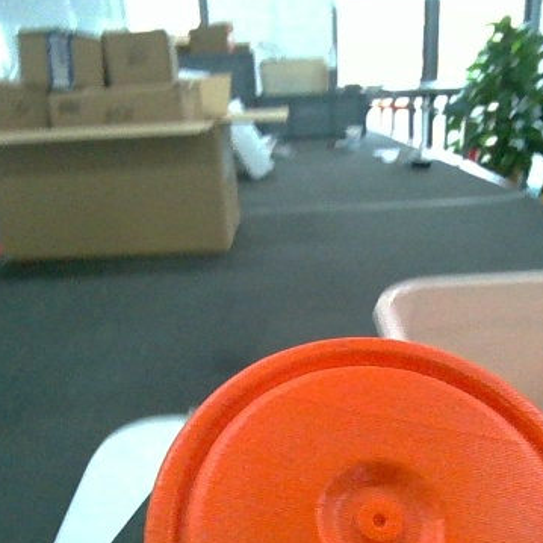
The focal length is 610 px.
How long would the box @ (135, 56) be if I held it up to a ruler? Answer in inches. Looks like 5.2 in.
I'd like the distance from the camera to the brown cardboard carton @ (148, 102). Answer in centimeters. About 110.4 cm from the camera.
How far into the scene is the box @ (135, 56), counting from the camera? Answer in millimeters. I'd estimate 1108 mm.
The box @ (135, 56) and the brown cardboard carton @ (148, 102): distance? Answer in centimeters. 9.0 cm
